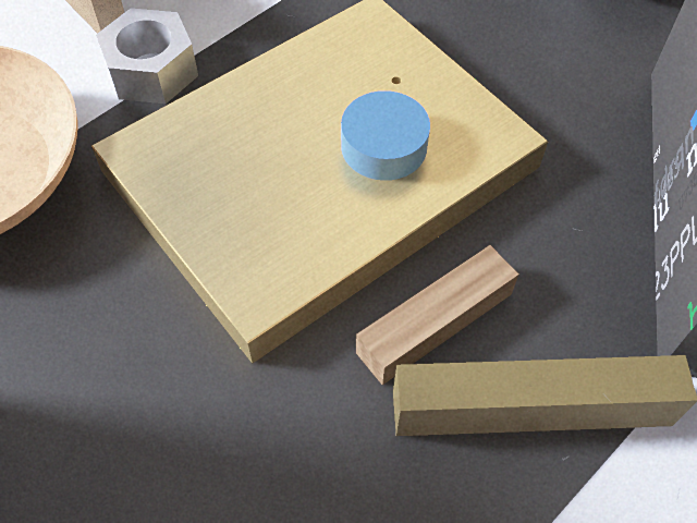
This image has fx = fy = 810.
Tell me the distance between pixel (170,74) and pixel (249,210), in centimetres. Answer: 8.8 centimeters
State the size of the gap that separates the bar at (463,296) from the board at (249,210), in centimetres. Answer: 2.0 centimeters
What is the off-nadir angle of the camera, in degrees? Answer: 32°
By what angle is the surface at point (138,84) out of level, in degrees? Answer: 90°
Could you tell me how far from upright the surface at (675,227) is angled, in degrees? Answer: 0°
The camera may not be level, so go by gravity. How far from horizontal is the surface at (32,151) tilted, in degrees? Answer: 0°
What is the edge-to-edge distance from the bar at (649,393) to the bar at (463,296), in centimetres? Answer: 0.5 centimeters
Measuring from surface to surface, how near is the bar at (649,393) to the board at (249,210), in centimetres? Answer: 4.2 centimeters
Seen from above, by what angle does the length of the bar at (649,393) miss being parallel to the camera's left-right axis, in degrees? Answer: 2°
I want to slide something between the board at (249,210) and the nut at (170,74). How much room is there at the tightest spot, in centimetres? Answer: 1.6 centimeters
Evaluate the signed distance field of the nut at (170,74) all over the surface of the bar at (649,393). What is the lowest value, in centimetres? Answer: 17.3 centimeters
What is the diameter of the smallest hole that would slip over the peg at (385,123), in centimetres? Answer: 3.6 centimeters
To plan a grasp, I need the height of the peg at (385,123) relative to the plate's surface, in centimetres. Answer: 1.4 centimeters
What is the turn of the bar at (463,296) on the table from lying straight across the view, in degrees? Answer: 37°
